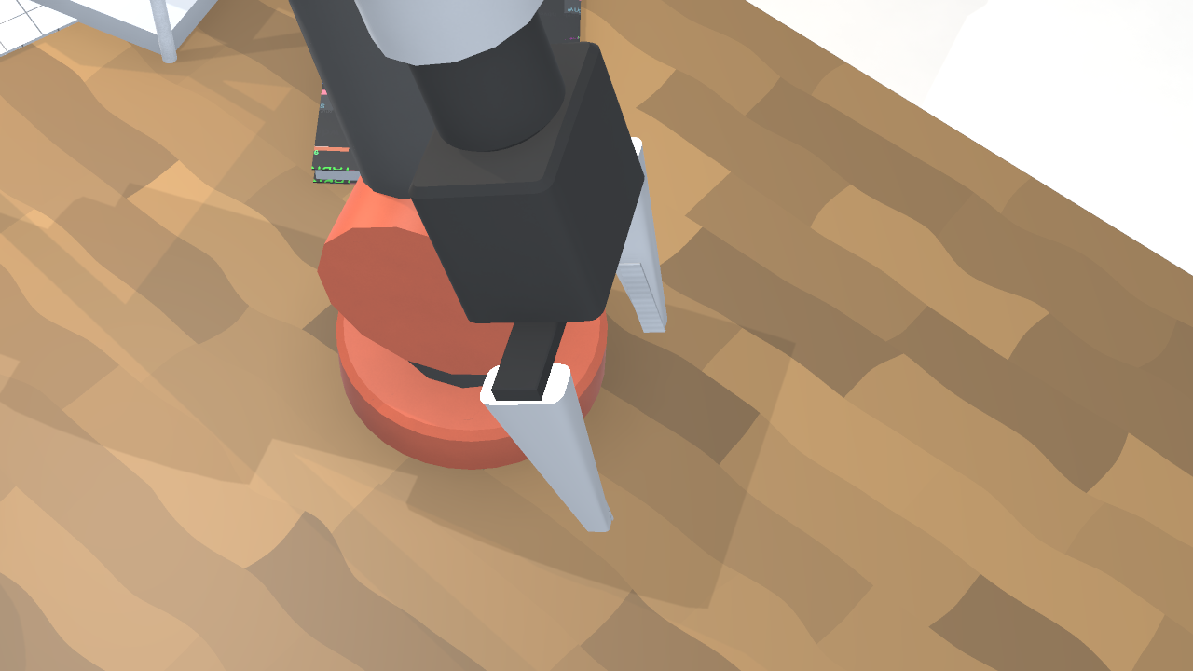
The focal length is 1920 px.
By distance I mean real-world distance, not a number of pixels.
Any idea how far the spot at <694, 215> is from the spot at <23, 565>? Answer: 40.2 centimeters.
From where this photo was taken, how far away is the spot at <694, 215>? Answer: 107.1 centimeters.
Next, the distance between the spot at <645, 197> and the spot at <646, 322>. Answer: 5.8 centimeters.
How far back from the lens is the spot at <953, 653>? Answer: 92.3 centimeters.
